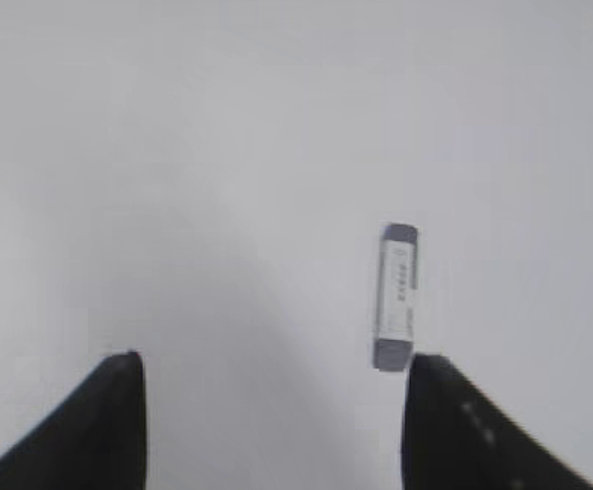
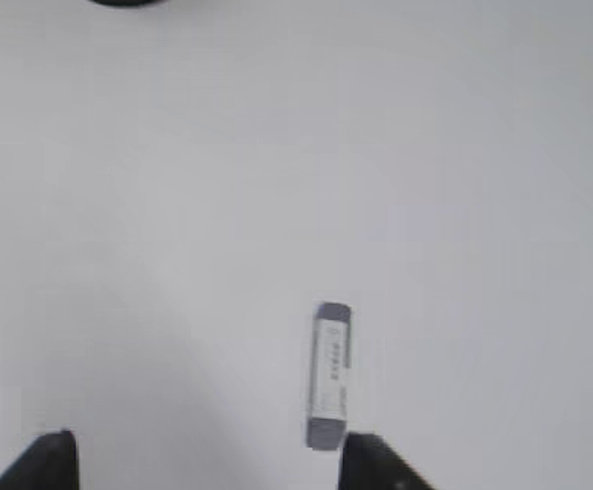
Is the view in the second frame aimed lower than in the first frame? no
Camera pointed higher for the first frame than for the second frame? no
